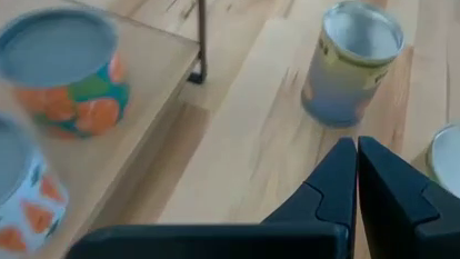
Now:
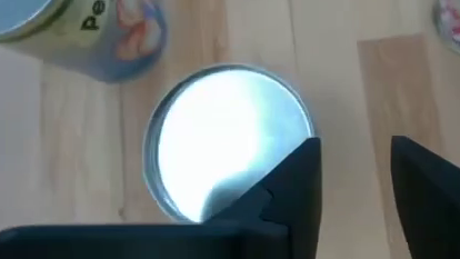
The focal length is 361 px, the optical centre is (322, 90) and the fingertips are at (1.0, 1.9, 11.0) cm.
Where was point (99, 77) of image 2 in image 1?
[324, 116]
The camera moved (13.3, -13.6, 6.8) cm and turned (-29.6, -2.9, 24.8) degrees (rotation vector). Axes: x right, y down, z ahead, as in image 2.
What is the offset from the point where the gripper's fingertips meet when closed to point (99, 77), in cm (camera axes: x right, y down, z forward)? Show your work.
Match in image 1: (324, 116)
Lens distortion: small
Corrected for the turn = (324, 116) rotated by (29.6, 2.9, -24.8) degrees = (312, -84)
Parallax in x = 312 − 99 = 213 px
Pixels from centre = 312 − 322 = -10 px
Depth = (focal length × move right − pixels from centre × move ahead) / parallax = (361 × 13.3 − (-10) × 6.8) / 213 = (4801.3 − (-68)) / 213 = 4869.3 / 213 = 22.9 cm
Right of the camera ≈ -14.3 cm
Down from the camera ≈ -0.9 cm
From the fingertips = (right, down, depth) − fingertips = (-14.3, -0.9, 22.9) − (1.0, 1.9, 11.0) = (-15.3, -2.8, 11.9) cm
Between the fingers? no
